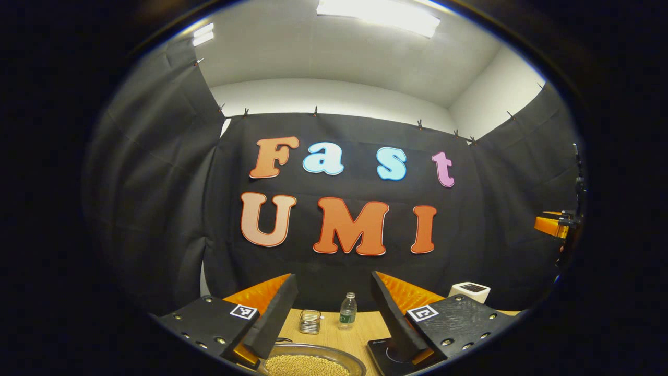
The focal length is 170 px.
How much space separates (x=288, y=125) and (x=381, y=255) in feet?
2.85

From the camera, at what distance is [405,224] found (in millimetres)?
712

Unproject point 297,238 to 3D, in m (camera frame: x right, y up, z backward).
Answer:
(-0.164, -0.243, -0.705)

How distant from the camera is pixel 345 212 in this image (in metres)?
0.74

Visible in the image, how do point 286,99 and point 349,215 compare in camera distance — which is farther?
point 286,99

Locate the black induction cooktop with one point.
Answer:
(387, 354)

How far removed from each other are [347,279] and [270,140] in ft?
2.78

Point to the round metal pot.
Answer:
(307,361)

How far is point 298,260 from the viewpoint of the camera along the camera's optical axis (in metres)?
0.68

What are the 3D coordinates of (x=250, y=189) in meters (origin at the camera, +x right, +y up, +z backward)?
(-0.414, 0.006, -0.758)

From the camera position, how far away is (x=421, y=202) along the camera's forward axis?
0.72 meters

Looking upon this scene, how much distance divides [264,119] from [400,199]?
33.56 inches

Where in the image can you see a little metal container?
(310, 321)

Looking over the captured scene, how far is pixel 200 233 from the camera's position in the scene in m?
0.61

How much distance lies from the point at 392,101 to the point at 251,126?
4.066 ft

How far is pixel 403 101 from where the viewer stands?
4.178ft

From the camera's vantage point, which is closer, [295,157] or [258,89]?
[295,157]

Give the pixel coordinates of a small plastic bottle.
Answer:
(347, 310)

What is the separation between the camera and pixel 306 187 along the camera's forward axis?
0.75 m

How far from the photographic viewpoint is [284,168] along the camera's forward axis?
0.77 m
